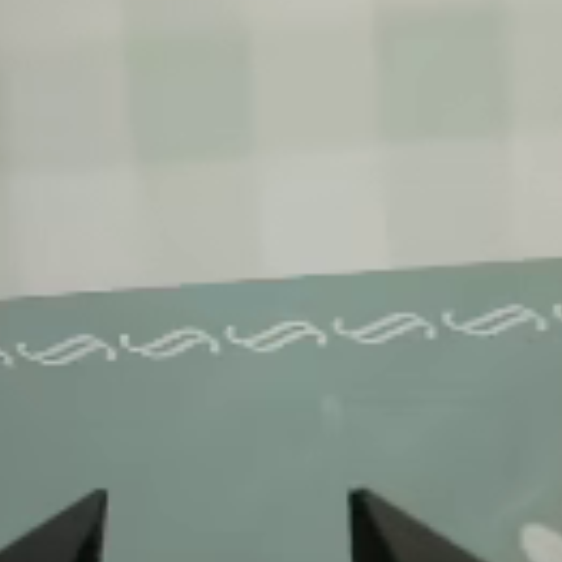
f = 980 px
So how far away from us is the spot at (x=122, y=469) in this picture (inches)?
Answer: 13.4 in
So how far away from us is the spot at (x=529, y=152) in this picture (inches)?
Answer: 12.7 in
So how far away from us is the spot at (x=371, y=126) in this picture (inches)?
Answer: 12.6 in
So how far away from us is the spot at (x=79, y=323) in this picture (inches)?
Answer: 13.1 in
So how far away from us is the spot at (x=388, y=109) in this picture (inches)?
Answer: 12.6 in
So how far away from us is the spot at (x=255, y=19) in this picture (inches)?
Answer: 12.4 in
